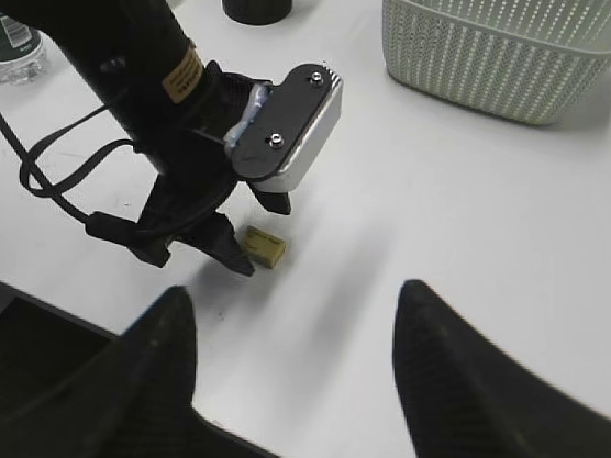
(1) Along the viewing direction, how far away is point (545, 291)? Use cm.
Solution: 38.2
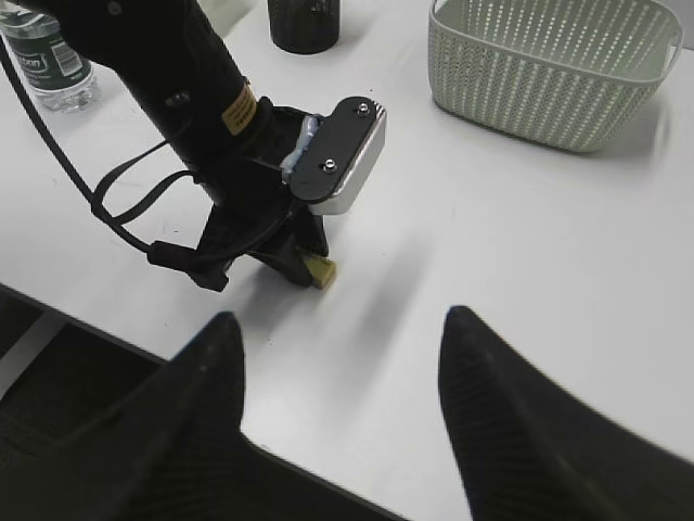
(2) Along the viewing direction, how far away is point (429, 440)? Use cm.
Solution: 32.5
